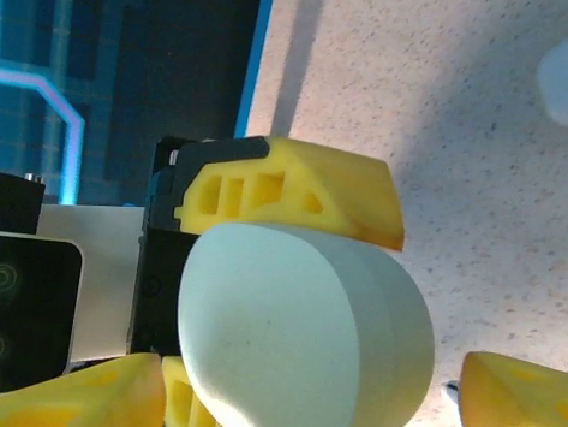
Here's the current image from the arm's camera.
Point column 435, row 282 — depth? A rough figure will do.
13 inches or so.

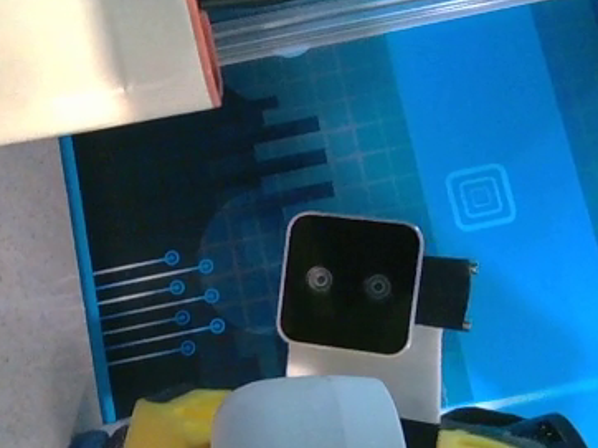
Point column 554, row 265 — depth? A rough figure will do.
30 inches or so.

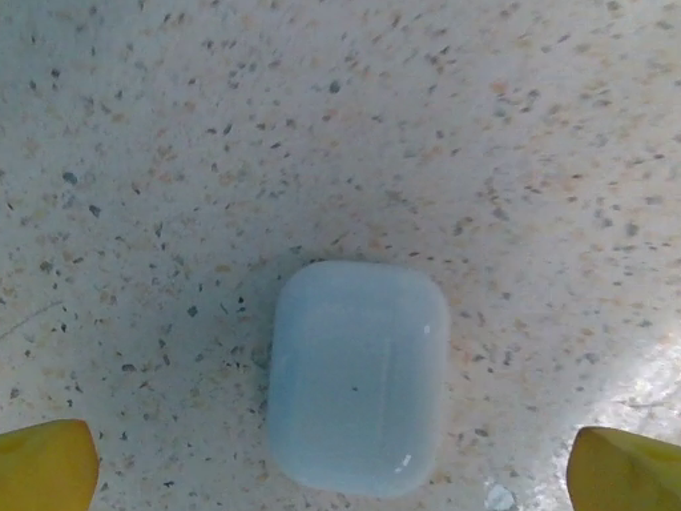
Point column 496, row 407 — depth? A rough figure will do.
6 inches or so.

